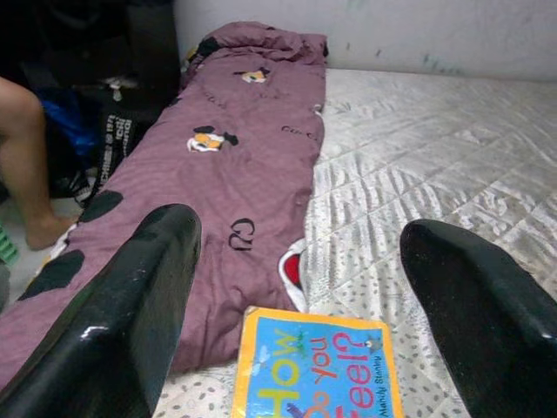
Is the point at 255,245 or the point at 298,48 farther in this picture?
the point at 298,48

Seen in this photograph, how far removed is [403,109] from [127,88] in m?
0.86

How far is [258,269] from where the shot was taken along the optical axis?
0.48m

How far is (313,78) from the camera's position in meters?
1.16

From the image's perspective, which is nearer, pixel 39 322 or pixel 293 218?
pixel 39 322

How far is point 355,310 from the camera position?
19.15 inches

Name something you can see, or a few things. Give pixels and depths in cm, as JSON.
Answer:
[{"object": "book", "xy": [315, 365], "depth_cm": 40.5}]

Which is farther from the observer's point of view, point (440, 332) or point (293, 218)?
point (293, 218)

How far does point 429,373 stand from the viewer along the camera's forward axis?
1.371ft

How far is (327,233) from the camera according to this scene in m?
0.61

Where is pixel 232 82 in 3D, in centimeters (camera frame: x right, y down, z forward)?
(-14.9, -39.6, 110.2)

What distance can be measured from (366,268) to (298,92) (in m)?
0.68

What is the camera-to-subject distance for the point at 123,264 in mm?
67

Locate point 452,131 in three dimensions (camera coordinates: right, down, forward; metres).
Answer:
(0.463, -0.210, 0.945)

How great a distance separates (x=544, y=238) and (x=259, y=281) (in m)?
0.51

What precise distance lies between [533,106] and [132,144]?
127.3 cm

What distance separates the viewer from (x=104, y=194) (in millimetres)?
654

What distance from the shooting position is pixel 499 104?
1.10m
